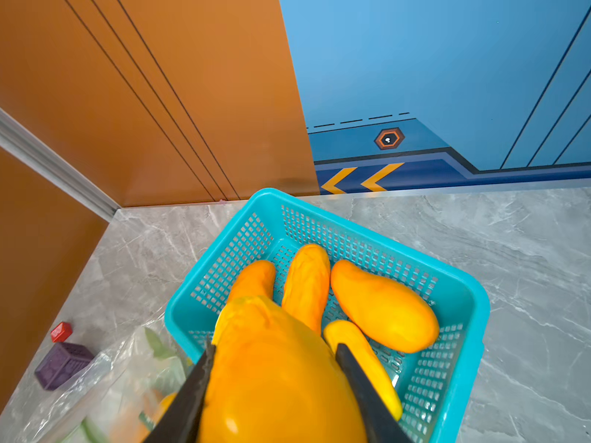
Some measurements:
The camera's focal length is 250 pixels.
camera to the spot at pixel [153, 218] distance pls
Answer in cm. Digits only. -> 62.6
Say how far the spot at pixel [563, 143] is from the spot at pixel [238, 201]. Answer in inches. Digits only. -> 23.4
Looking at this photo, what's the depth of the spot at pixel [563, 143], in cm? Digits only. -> 41.8
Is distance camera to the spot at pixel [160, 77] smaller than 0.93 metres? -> Yes
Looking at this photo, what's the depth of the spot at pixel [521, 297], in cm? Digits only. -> 37.2
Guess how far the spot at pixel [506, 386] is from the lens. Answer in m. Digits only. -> 0.326
